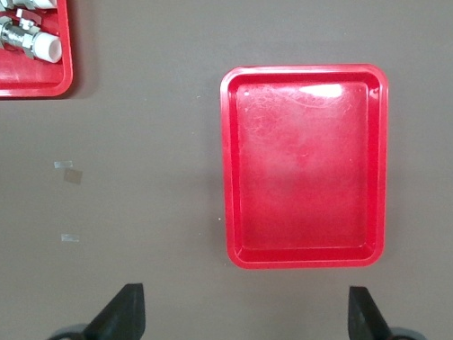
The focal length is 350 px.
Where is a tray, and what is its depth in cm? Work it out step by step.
Location: (305, 127)
Edges: (303, 66), (308, 266)
Span in pixels = √((308 - 303)² + (266 - 66)²) = 200 px
True span ≈ 32.9 cm
Depth = focal length · true span / span in pixels = 350 · 32.9 / 200 = 57.6 cm
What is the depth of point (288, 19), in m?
0.557
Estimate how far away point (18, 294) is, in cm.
63.0
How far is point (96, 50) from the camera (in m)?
0.565
